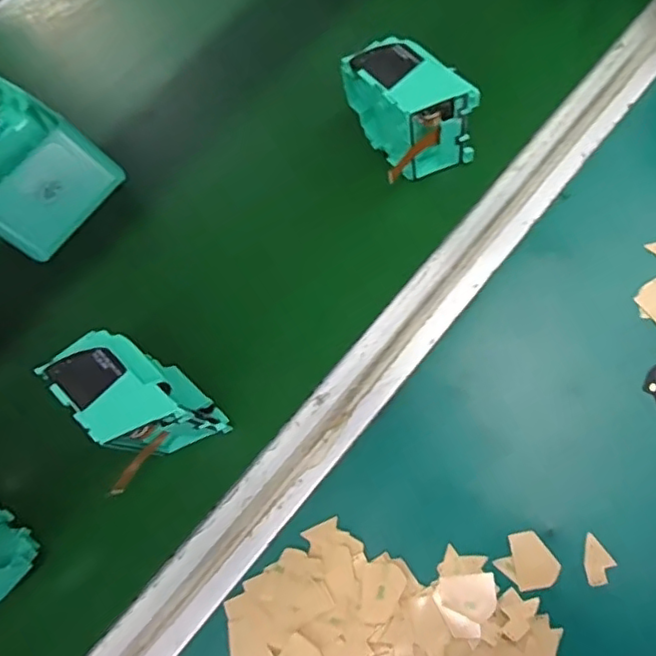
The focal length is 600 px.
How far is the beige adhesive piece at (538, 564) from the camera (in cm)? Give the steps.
Endpoints: (529, 530), (539, 590)
Actual span ≈ 3.3 cm
Apparent span = √((539 - 529)² + (590 - 530)²) = 61 px
Depth = focal length × actual span / apparent span = 600 × 3.3 / 61 = 32.5 cm
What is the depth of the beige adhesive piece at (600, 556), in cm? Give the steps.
Endpoints: (589, 532), (601, 586)
Actual span ≈ 3.0 cm
Apparent span = √((601 - 589)² + (586 - 532)²) = 55 px
Depth = focal length × actual span / apparent span = 600 × 3.0 / 55 = 32.7 cm
